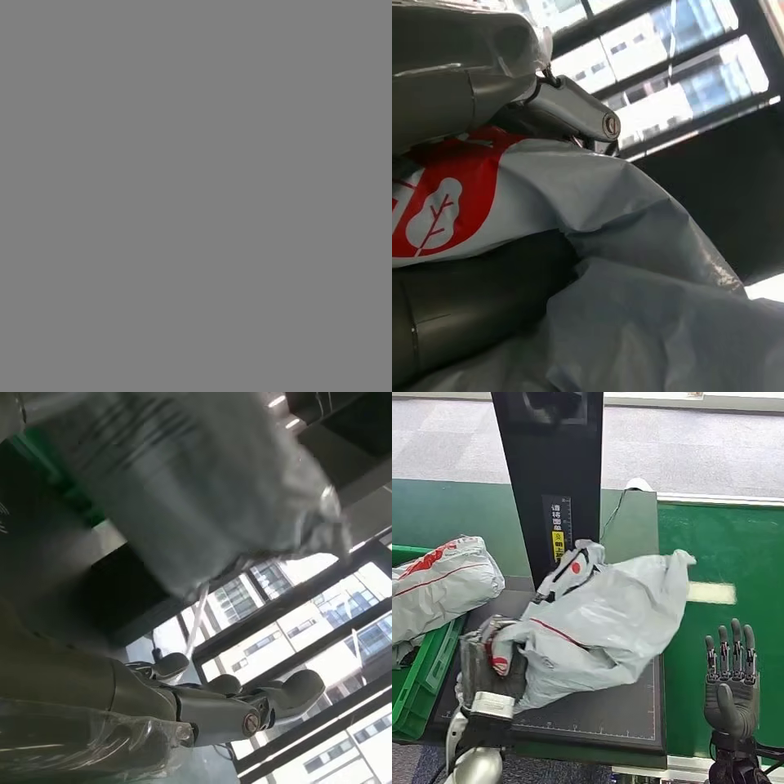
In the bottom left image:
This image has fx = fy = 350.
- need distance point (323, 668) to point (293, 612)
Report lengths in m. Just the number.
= 0.63
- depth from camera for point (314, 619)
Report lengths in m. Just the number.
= 3.25
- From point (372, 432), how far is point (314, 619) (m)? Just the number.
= 3.01
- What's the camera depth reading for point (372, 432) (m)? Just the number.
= 0.43
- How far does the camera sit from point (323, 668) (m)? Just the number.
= 3.01
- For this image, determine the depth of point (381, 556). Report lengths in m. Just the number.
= 3.13
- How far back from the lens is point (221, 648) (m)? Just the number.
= 3.60
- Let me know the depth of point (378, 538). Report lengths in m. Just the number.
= 3.17
